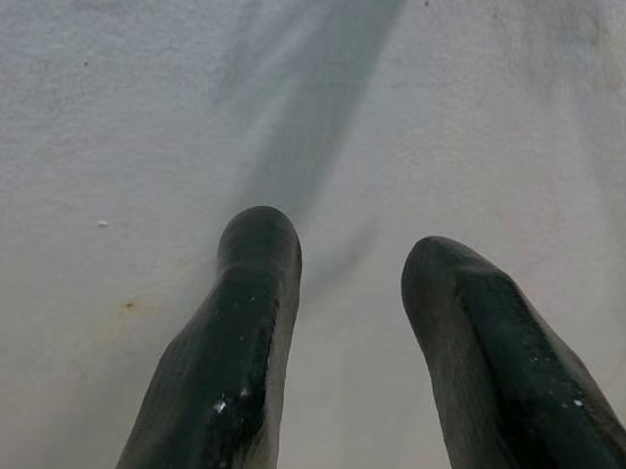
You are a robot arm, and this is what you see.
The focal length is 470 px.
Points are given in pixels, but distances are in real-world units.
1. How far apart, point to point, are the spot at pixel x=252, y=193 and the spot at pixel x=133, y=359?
About 0.134 meters.
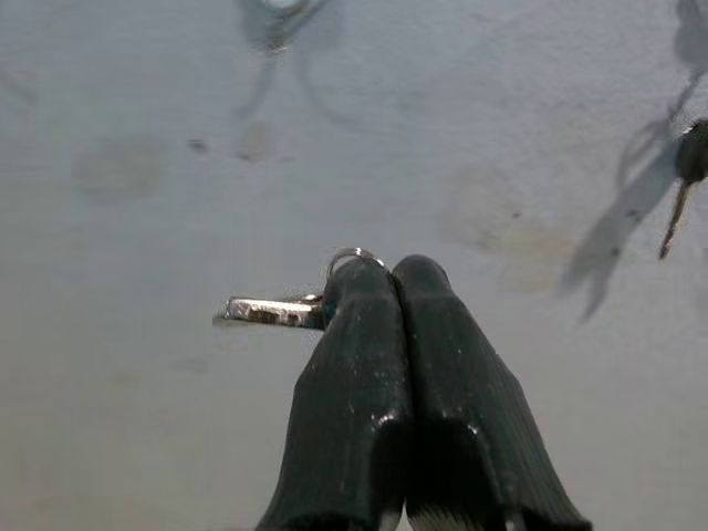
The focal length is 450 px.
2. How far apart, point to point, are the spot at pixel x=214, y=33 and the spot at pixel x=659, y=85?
About 0.267 meters.
